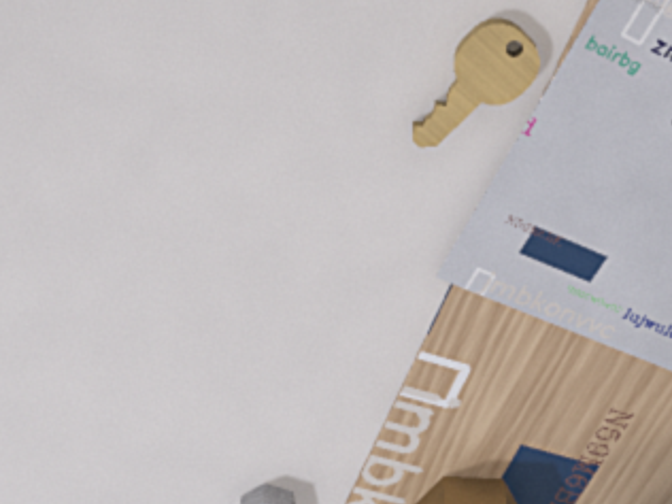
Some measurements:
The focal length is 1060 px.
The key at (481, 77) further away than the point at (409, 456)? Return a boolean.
False

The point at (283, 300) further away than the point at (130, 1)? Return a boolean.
True

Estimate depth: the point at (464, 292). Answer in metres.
0.280

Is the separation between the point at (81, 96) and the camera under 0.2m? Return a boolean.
False

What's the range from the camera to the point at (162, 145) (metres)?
0.263

